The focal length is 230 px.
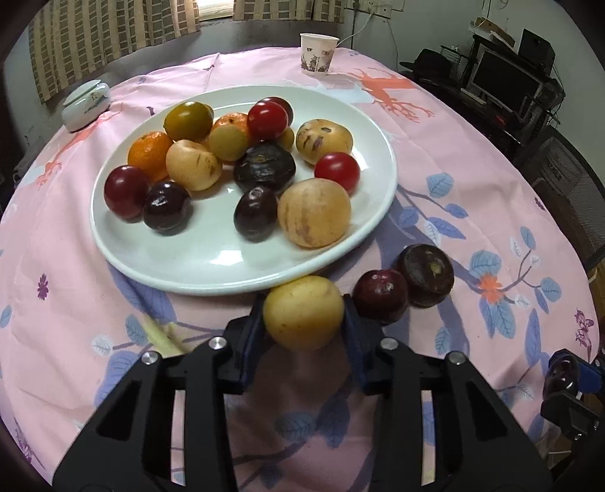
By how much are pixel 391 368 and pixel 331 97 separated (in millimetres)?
251

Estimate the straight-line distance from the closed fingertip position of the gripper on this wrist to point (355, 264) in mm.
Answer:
41

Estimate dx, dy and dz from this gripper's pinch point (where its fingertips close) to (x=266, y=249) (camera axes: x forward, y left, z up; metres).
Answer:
(0.011, 0.022, 0.029)

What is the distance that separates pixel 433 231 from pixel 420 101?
0.932 ft

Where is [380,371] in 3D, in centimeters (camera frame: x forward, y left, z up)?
(6.7, -2.7, -4.5)

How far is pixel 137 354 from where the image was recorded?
100 millimetres

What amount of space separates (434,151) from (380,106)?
4.35 inches

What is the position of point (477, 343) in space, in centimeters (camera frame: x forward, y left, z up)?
(11.4, -12.0, -7.0)

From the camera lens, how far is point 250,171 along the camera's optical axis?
150mm

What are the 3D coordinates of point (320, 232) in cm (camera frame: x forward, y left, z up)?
(12.0, -0.9, 0.4)

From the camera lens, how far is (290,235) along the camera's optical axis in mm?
129

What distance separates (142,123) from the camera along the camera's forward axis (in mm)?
183

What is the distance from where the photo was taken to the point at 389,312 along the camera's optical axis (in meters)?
0.112

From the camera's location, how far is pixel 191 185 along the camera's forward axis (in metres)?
0.146

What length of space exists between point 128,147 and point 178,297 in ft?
0.545

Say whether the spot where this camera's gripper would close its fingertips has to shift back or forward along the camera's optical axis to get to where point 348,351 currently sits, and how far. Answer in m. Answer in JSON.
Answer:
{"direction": "back", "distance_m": 0.036}

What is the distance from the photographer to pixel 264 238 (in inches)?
5.76

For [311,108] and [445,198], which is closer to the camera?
[445,198]

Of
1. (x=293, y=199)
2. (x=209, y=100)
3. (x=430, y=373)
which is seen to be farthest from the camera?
(x=209, y=100)

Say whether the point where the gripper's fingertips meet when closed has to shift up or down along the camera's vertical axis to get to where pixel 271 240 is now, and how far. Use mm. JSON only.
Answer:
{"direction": "up", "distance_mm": 34}

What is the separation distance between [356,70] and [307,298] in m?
0.482

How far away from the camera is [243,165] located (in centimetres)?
15.3

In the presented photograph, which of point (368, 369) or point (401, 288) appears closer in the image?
point (368, 369)

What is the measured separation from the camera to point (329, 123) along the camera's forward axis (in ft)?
0.571

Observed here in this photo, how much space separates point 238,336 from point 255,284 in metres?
0.024

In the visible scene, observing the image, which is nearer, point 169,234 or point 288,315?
point 288,315

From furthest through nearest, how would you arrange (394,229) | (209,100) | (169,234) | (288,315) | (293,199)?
(209,100) → (394,229) → (169,234) → (293,199) → (288,315)
